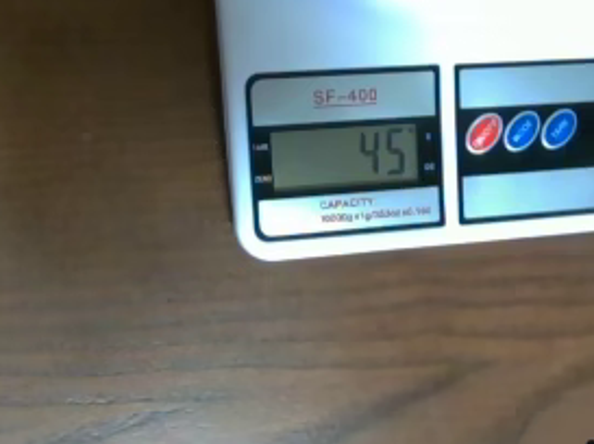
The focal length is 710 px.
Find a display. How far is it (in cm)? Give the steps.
Pixel: (351, 155)
Opposite edges: (273, 161), (417, 152)
Size in pixels = √((417 - 273)² + (161 - 152)²) = 144 px
Real size ≈ 5.0 cm
Depth = focal length · real size / size in pixels = 710 · 5.0 / 144 = 24.7 cm
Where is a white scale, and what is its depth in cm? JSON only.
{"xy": [434, 51], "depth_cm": 24.1}
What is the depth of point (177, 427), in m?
0.248
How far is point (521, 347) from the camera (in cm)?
26.9
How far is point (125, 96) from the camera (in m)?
0.246
